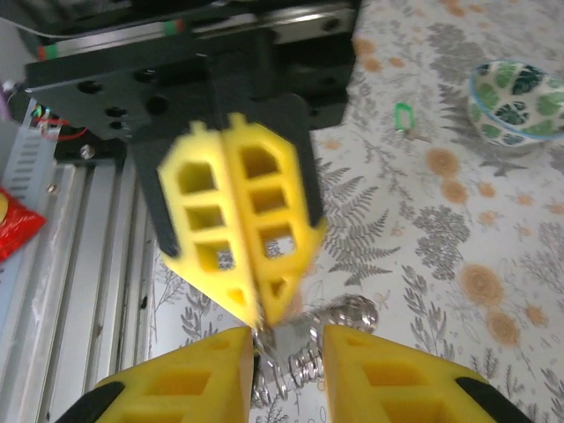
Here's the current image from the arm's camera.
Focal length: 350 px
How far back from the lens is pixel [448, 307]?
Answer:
317 millimeters
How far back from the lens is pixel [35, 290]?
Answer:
297 millimeters
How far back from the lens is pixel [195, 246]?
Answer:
102 millimeters
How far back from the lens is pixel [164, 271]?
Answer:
314 millimeters
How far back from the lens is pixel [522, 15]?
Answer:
569 millimeters
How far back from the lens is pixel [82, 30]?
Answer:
103 millimeters
